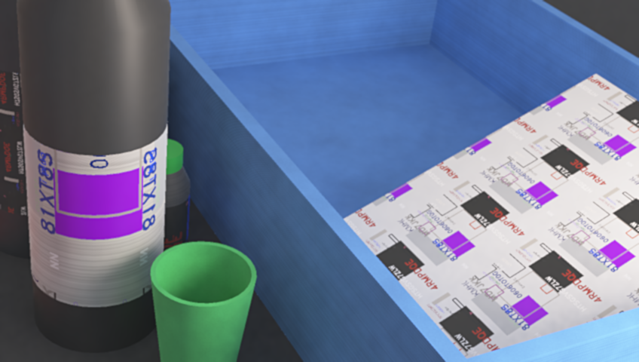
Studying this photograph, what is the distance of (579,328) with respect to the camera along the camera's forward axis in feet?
1.773

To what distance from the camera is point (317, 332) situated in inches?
25.19

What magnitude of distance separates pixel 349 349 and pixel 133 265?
0.491 feet

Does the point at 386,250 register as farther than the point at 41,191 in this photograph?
Yes

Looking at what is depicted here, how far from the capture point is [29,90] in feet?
1.850

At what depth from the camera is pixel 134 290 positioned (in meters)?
0.639

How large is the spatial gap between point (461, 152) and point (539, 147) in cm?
6.1

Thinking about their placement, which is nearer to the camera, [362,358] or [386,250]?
[362,358]

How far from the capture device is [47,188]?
590 mm

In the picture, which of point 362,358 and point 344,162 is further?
point 344,162

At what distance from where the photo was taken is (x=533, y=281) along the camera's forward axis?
2.192ft

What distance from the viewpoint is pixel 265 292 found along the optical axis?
70.9 centimetres

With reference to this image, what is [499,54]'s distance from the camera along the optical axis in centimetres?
104.2

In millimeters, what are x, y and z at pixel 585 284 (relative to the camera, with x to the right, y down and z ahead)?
(181, 71, 659)

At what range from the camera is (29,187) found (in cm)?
60.7

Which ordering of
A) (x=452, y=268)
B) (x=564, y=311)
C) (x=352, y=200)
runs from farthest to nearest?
(x=352, y=200), (x=452, y=268), (x=564, y=311)

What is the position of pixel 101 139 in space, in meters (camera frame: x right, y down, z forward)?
(-0.128, -0.024, 0.566)

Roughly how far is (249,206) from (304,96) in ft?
1.030

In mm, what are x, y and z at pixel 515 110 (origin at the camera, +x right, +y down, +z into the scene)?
(208, -75, 1029)

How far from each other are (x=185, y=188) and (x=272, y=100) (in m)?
0.288

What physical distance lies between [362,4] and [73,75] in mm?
584

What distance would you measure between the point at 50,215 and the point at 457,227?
0.293m

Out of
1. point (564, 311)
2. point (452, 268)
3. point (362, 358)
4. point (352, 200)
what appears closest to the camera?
point (362, 358)
